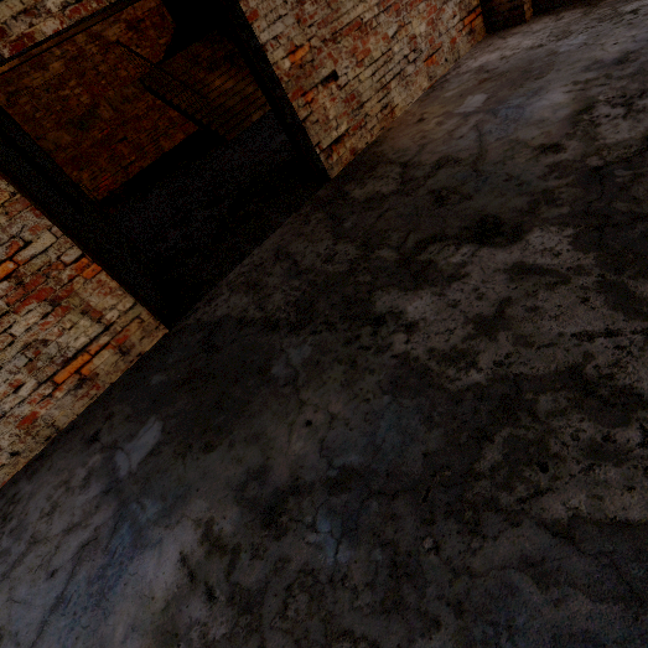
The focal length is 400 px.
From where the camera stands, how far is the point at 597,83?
316cm

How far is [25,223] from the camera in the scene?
2.95m

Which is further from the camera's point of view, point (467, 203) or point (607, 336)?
point (467, 203)

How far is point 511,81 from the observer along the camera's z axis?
399 cm

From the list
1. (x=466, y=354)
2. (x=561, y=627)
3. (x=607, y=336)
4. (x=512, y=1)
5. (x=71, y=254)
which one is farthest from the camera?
(x=512, y=1)

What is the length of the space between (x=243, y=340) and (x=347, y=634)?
2017mm

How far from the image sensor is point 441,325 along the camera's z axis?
2.26 metres

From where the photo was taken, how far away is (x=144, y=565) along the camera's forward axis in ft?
7.18

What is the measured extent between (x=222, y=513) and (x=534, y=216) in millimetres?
2557

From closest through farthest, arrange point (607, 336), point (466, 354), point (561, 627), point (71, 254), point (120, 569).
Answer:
1. point (561, 627)
2. point (607, 336)
3. point (466, 354)
4. point (120, 569)
5. point (71, 254)

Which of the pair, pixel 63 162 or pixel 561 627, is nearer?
pixel 561 627

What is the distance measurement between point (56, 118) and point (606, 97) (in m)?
11.7

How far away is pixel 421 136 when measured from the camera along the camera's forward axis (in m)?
4.10

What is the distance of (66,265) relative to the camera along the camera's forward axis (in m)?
3.18

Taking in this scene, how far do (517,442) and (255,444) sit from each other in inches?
55.2

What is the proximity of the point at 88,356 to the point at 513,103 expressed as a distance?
178 inches

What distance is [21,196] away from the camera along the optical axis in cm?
289

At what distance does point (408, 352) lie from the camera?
7.40ft

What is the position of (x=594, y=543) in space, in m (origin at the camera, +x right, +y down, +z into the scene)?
(0.91, 0.73, 1.34)

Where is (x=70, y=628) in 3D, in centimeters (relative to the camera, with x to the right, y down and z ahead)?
(-125, 150, 216)

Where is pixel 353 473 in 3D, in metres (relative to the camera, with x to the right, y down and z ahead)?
(0.15, 0.70, 1.94)

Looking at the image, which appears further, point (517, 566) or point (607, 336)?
point (607, 336)

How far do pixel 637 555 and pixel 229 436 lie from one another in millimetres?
1995
